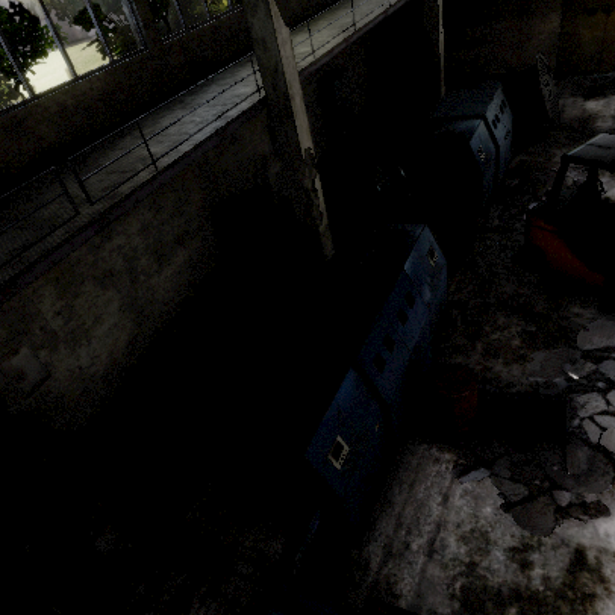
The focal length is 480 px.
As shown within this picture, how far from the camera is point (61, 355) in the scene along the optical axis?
8.41 metres

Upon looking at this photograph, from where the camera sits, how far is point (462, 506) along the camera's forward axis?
6.20 metres

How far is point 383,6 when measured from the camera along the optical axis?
13708 mm

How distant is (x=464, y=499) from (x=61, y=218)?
6.31 metres

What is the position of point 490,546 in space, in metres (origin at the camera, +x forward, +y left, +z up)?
(5.72, -2.24, -2.97)

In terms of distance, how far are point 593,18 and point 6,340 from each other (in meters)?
20.1

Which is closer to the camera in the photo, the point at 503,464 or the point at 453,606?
the point at 453,606

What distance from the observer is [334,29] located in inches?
497

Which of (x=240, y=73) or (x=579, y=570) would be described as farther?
(x=240, y=73)

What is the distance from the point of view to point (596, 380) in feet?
23.7

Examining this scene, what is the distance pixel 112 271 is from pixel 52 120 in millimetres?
2651

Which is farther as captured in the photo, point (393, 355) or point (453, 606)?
point (393, 355)

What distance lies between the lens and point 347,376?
6.15 metres

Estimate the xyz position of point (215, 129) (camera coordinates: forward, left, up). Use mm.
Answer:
(7805, 1429, 2698)

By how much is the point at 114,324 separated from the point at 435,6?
13.8m

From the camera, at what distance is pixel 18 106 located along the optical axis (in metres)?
7.63

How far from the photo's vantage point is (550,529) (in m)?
5.73

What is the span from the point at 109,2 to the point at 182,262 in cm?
1463

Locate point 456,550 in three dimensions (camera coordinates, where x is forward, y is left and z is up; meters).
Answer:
(5.76, -1.85, -3.04)

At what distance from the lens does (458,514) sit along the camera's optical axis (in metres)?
6.13

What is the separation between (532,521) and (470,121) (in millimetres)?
9565

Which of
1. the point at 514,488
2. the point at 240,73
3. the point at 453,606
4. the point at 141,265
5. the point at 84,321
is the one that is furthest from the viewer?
the point at 240,73

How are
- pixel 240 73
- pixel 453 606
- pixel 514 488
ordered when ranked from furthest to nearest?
pixel 240 73, pixel 514 488, pixel 453 606
